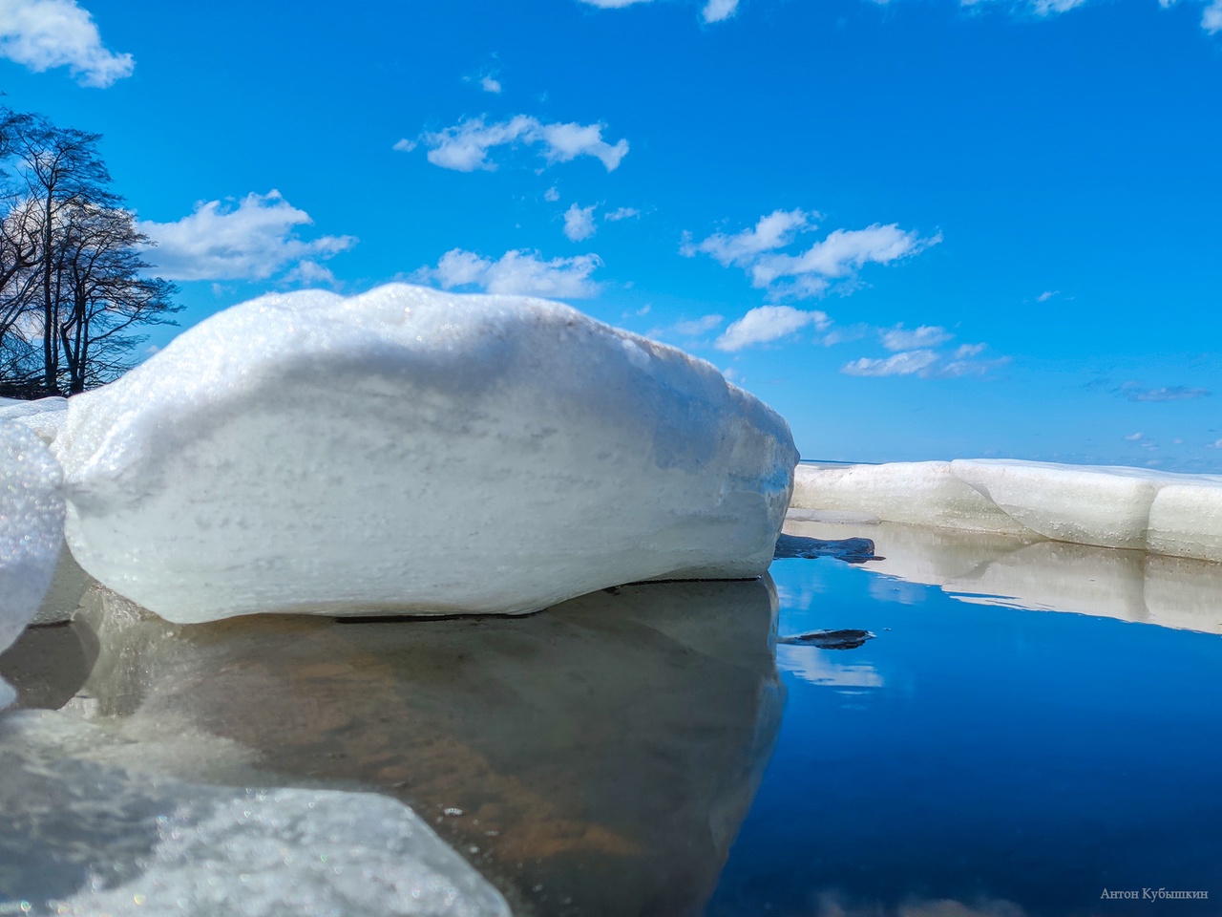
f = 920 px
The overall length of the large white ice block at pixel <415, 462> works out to 78 centimeters.
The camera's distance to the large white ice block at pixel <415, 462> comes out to 97 centimeters.
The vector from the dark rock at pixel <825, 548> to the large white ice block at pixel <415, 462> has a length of 147 centimeters.
